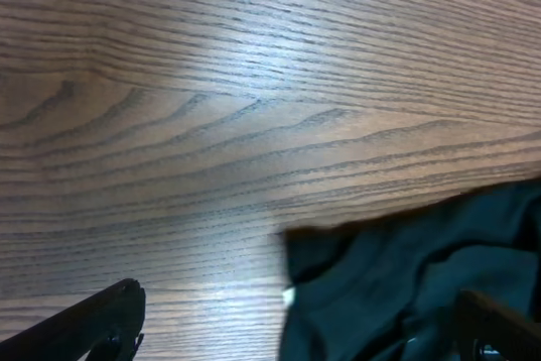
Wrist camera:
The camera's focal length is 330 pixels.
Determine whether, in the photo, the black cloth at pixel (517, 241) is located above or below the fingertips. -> above
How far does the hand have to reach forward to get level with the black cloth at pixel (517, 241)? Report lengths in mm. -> 158 millimetres
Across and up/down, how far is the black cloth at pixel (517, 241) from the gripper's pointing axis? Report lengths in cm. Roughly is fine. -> 19 centimetres to the right and 10 centimetres down
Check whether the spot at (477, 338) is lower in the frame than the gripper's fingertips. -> yes
